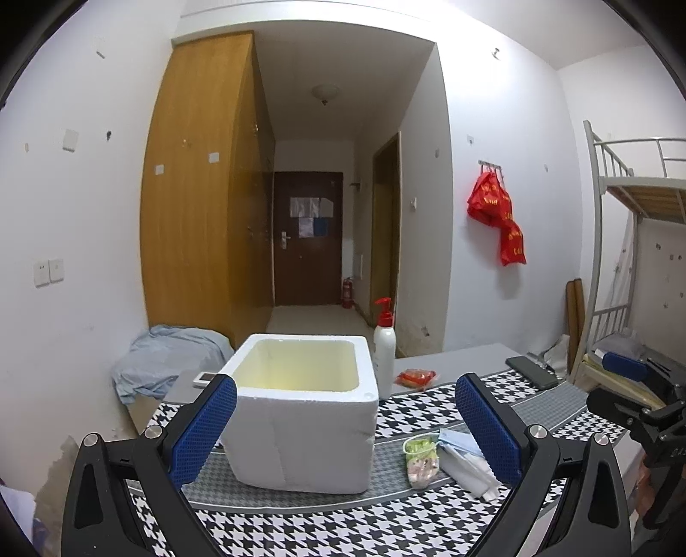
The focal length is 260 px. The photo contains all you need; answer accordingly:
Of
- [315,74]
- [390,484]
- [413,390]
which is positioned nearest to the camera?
[390,484]

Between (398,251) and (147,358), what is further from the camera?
(398,251)

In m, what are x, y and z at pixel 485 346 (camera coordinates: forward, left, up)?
(0.726, -0.432, -0.149)

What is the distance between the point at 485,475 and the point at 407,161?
217.7 cm

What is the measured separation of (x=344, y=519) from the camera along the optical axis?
233 millimetres

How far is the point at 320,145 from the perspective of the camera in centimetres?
355.4

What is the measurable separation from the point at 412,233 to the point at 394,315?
2.572ft

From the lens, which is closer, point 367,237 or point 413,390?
point 413,390

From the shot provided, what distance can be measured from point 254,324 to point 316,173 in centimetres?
260.0

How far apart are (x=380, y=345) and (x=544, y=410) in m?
0.38

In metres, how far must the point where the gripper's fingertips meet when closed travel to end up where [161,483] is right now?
0.10

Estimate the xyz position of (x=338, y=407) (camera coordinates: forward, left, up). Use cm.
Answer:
(23.6, 0.7, -10.4)

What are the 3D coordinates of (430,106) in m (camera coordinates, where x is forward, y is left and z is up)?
(1.430, -0.600, 1.358)

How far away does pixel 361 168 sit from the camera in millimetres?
3299

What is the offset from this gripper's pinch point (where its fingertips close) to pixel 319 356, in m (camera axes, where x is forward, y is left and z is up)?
(0.261, 0.039, -0.053)

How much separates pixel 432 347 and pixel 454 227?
805 millimetres

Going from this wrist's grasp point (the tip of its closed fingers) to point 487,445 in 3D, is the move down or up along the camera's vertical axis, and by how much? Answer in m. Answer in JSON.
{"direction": "down", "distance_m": 0.019}

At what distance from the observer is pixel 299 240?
382.9 centimetres

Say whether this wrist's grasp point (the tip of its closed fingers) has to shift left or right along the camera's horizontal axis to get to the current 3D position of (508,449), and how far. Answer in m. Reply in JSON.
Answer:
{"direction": "right", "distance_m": 0.052}

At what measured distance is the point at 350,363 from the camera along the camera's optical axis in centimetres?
37.8

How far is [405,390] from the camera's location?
525mm

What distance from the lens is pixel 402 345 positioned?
7.273 feet

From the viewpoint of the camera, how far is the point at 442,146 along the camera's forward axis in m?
1.39

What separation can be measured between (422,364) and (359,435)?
0.44 m

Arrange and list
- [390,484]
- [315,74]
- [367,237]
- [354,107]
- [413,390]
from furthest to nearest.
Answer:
[367,237], [354,107], [315,74], [413,390], [390,484]

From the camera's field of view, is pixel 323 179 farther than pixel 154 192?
Yes

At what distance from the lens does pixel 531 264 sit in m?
1.57
